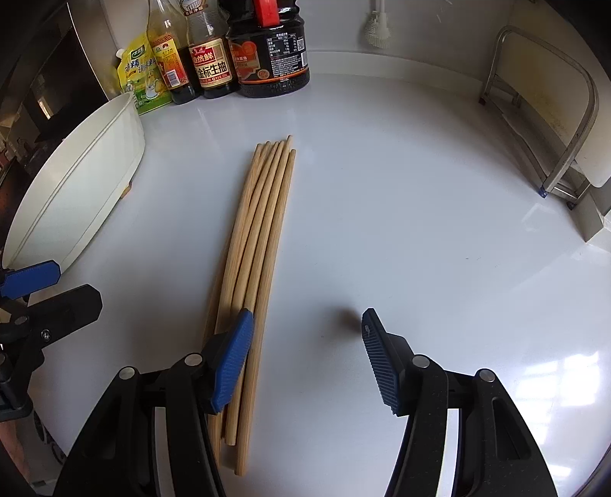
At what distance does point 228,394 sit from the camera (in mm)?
73

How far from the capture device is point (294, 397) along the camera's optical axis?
10.8 centimetres

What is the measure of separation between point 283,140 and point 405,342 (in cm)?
19.8

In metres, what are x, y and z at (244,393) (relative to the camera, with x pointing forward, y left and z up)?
(0.106, 0.033, -0.077)

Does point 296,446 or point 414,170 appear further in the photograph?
point 414,170

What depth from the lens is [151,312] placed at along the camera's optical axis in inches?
5.38

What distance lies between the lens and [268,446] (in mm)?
94

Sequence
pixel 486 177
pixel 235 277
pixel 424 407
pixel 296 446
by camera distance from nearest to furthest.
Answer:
pixel 424 407 → pixel 296 446 → pixel 235 277 → pixel 486 177

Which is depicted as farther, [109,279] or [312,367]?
[109,279]

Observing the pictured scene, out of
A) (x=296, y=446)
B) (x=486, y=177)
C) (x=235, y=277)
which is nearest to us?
(x=296, y=446)

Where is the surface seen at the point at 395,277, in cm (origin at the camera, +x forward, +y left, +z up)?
(13.6, -5.5, -1.7)

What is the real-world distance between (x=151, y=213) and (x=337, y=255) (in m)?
0.17

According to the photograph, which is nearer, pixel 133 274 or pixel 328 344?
pixel 328 344

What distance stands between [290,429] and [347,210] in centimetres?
14.3

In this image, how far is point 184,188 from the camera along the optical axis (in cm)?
19.2

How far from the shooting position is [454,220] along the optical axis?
152mm

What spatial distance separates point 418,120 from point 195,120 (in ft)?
0.91

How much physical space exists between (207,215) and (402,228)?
0.14m

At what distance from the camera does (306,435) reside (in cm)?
9.6

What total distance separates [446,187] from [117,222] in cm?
31.2

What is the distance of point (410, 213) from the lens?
15.7cm

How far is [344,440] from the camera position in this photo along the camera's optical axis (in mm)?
93

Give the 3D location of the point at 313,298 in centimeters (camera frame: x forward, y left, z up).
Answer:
(13.4, -0.5, -2.9)
